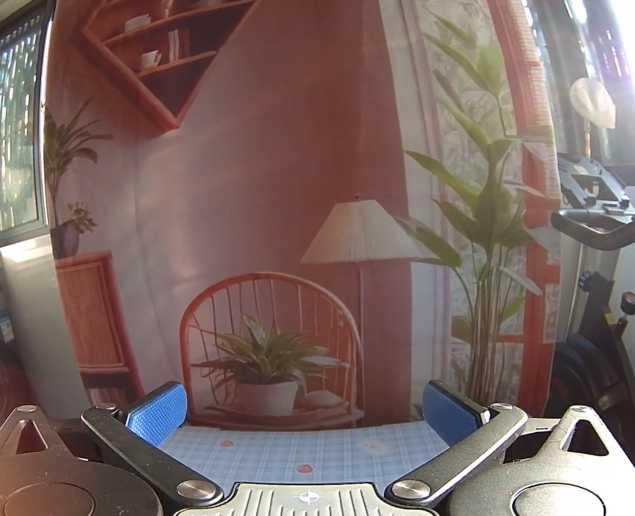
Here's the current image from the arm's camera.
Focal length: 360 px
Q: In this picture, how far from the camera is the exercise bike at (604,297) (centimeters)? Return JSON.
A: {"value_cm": 67.9}
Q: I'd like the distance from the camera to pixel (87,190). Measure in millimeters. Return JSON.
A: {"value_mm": 715}
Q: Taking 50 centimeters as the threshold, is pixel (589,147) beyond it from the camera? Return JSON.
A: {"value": true}
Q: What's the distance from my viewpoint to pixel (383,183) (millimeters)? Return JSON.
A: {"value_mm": 706}
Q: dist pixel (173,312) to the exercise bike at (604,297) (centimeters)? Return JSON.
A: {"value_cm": 101.6}
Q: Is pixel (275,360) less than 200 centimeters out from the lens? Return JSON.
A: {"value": true}
